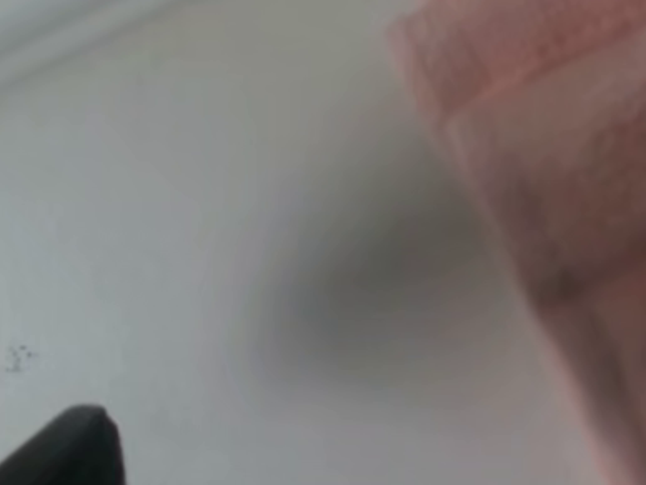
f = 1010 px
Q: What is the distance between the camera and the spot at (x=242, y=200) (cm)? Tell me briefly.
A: The camera is separated from the spot at (x=242, y=200) by 13.7 centimeters.
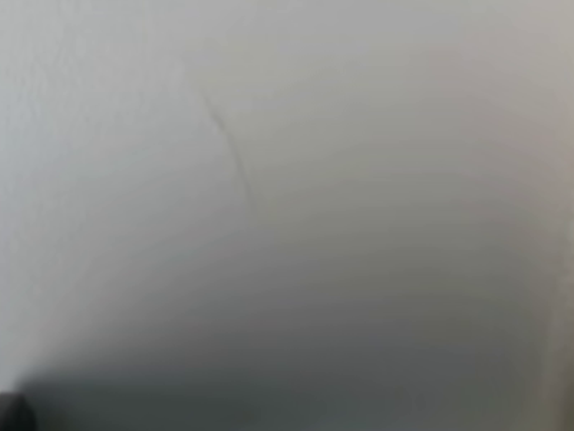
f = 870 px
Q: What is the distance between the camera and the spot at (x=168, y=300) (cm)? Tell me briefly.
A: The camera is separated from the spot at (x=168, y=300) by 11.1 centimeters.
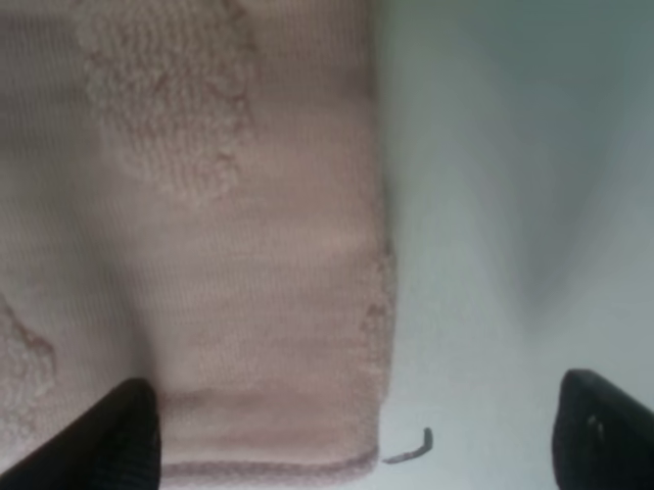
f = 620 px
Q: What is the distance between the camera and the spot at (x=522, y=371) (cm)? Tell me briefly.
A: The camera is separated from the spot at (x=522, y=371) by 13.1 centimeters.
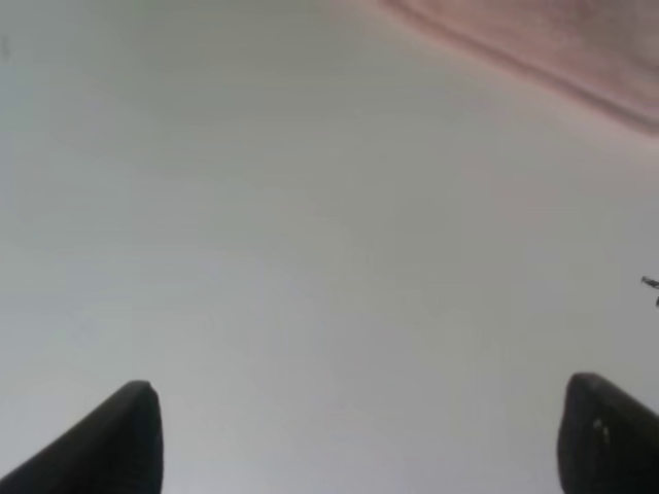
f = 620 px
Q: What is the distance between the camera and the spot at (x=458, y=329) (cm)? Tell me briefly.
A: The camera is separated from the spot at (x=458, y=329) by 21.9 centimeters.
